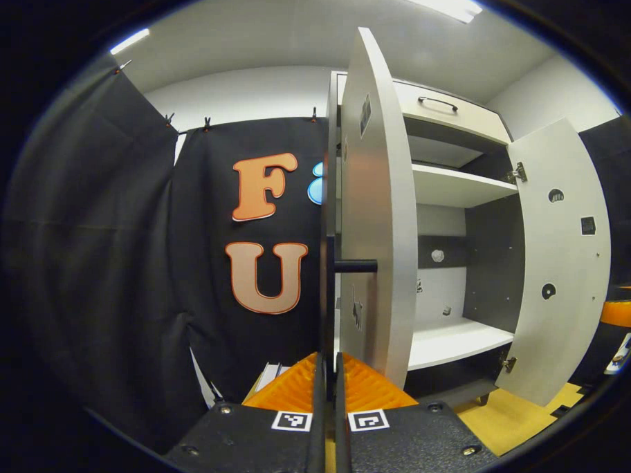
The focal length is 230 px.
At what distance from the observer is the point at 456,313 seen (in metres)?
0.326

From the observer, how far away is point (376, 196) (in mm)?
122

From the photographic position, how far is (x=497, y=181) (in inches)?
7.67

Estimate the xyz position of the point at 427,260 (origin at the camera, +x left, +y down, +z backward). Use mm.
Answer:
(-190, 45, -338)

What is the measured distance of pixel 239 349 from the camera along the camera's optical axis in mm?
401

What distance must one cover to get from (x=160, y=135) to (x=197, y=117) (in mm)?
166

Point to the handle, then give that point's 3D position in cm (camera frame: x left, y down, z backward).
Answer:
(351,266), at (-2.0, 1.9, -12.0)

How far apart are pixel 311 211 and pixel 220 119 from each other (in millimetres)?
390

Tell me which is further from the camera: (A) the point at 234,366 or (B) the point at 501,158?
(A) the point at 234,366

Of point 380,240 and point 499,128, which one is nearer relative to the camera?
point 380,240

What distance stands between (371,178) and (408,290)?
79 mm

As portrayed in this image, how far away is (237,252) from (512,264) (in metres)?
0.470

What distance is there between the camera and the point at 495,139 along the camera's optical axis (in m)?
0.195

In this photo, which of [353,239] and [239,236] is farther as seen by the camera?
[239,236]

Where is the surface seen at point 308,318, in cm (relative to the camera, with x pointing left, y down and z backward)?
(1.5, 18.6, -41.5)

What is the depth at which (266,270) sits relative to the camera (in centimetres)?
41.6

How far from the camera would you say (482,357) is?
0.229m

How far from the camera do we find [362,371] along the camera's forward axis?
0.319ft
